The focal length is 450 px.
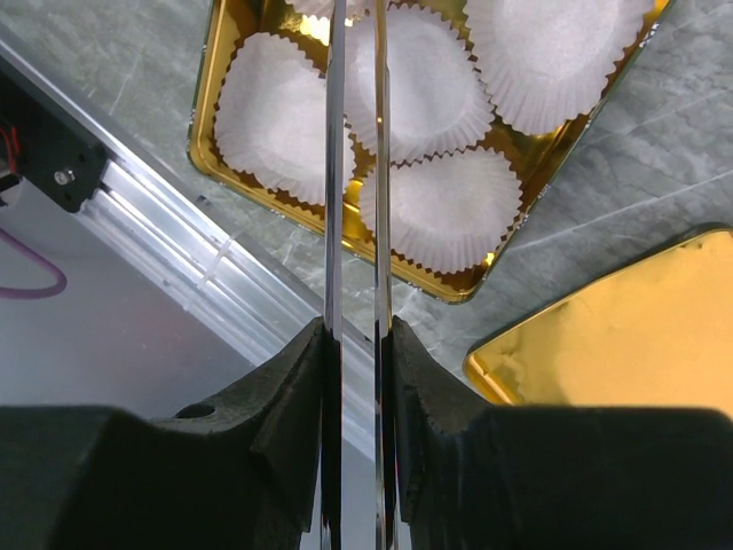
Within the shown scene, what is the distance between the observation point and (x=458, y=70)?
20.5cm

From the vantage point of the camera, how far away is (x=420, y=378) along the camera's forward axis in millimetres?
93

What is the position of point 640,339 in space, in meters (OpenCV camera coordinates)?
(0.161, 0.041, 0.271)

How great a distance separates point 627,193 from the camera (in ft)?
0.773

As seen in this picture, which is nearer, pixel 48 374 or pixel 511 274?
pixel 511 274

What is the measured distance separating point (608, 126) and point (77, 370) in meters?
0.517

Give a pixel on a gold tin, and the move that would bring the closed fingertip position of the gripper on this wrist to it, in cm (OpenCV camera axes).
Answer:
(213, 92), offset (-8.0, -11.3, 8.7)

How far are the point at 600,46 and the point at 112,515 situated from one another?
23.0 centimetres

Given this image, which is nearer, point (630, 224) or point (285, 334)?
point (630, 224)

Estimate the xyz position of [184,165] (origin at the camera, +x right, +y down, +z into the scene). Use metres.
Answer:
(-0.130, -0.073, 0.307)

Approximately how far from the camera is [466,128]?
21.6cm

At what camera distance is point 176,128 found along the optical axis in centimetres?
29.5

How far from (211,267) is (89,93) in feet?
0.465

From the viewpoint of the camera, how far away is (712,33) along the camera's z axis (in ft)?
0.640

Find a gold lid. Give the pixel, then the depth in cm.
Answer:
(619, 332), 27.3 cm

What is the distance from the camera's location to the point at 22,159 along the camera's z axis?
33.0 centimetres

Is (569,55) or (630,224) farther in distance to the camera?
(630,224)

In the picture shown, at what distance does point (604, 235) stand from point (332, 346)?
186 mm

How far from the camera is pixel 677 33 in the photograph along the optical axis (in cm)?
19.8
